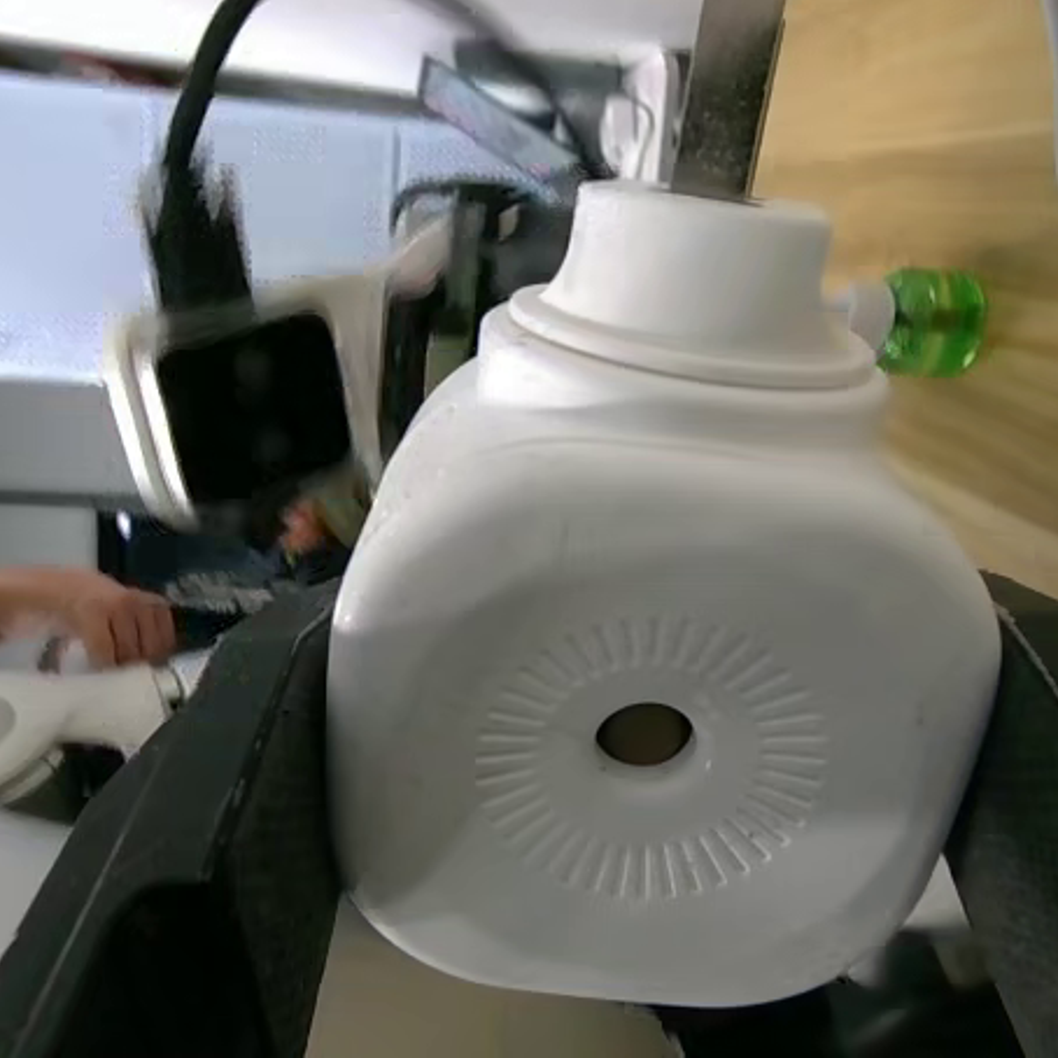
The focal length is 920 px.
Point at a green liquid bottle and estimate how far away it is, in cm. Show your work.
Location: (935, 336)
Edges: (929, 376), (938, 272)
Span in pixels = sqrt((938 - 929)^2 + (376 - 272)^2) = 104 px
Real span ≈ 4.2 cm
Depth = focal length * real span / span in pixels = 920 * 4.2 / 104 = 37.2 cm
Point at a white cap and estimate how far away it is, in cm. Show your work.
Location: (686, 287)
Edges: (686, 376), (709, 200)
Span in pixels = sqrt((709 - 686)^2 + (376 - 200)^2) = 177 px
Real span ≈ 1.3 cm
Depth = focal length * real span / span in pixels = 920 * 1.3 / 177 = 6.8 cm
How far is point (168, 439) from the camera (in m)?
0.201
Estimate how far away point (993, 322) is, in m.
0.371
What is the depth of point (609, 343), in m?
0.073
